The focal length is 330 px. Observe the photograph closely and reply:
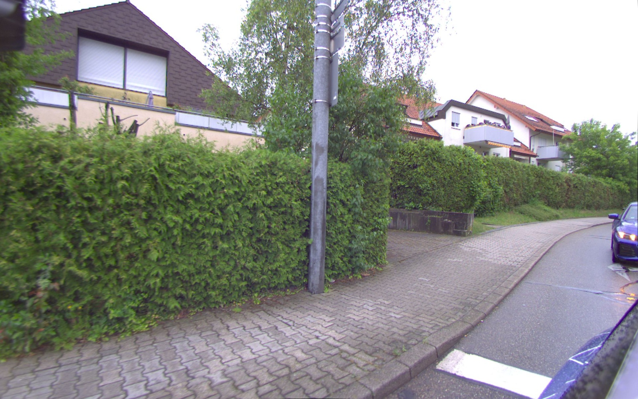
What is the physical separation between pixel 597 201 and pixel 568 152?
7352 mm

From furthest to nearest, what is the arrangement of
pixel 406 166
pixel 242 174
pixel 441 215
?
pixel 406 166, pixel 441 215, pixel 242 174

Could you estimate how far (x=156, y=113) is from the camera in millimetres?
12559

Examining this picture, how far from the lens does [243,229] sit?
13.7 ft

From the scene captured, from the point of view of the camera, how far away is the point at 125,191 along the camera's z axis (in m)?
3.32

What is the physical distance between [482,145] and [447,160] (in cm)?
2029

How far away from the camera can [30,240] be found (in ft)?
9.48

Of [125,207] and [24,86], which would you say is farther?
[24,86]

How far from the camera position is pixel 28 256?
9.33ft

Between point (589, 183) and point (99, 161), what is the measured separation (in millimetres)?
34640

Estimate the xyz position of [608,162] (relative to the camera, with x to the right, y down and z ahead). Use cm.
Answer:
(2819, -308, 3168)

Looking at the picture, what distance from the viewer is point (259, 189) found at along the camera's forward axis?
424 cm

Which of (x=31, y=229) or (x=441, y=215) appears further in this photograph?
(x=441, y=215)

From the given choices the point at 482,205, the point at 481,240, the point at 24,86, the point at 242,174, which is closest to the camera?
the point at 242,174

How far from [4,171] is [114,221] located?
921 mm

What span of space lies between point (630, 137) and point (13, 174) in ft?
141

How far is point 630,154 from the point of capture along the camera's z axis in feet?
101

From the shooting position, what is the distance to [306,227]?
501 cm

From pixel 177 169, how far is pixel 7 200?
4.68 feet

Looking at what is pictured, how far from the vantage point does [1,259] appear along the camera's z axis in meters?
2.78

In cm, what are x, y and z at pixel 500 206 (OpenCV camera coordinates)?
(1035, 60, 1833)

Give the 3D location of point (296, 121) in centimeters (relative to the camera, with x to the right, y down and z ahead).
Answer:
(-36, -138, 643)
